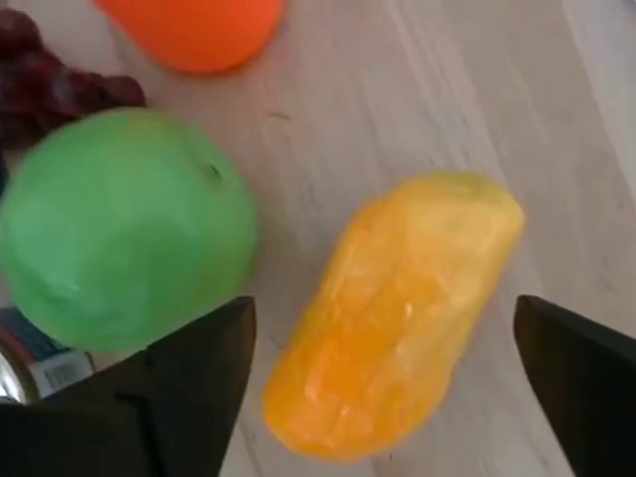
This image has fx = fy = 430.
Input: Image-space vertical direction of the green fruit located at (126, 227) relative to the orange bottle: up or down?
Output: down
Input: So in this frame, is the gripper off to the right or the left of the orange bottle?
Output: right
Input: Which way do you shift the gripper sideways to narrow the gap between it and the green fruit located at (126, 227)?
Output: left
